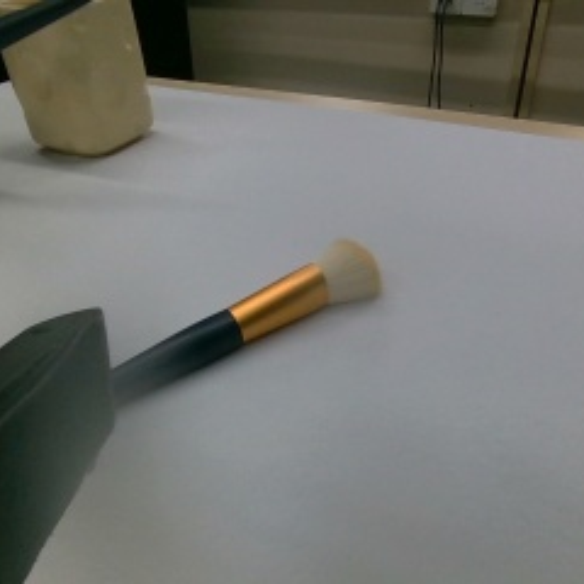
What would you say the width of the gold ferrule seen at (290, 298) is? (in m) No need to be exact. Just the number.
0.02
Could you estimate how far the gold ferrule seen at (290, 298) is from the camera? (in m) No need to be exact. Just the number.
0.24
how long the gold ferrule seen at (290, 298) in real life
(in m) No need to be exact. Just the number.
0.04
